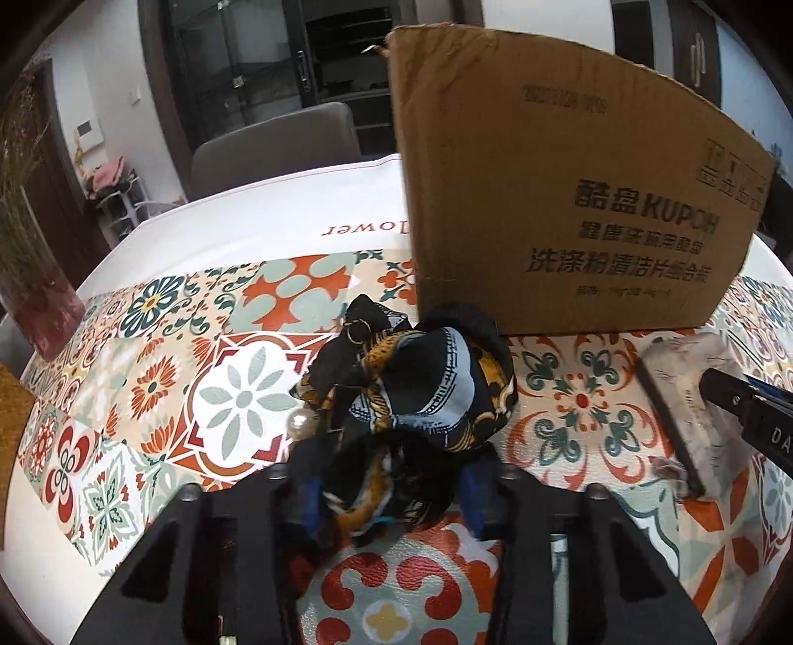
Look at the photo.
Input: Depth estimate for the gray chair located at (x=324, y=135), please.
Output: roughly 45.8 cm
